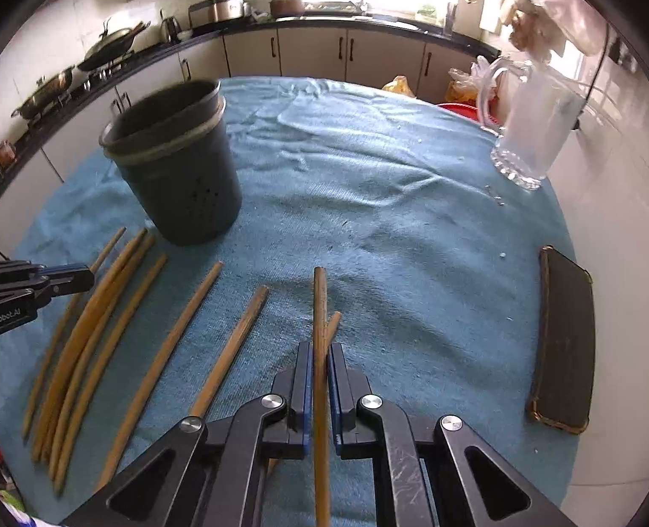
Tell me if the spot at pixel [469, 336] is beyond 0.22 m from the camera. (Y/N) N
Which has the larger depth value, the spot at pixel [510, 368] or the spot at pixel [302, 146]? The spot at pixel [302, 146] is further away.
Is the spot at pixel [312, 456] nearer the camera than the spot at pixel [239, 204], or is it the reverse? The nearer one is the spot at pixel [312, 456].
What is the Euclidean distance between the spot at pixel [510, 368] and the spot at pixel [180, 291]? Just about 0.232 m.
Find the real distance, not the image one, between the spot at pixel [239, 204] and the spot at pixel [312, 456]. Somewhere around 0.178 m.
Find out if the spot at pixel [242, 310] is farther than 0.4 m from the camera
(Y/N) N
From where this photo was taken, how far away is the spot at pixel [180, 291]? The camera is 0.158 m from the spot at pixel [180, 291].
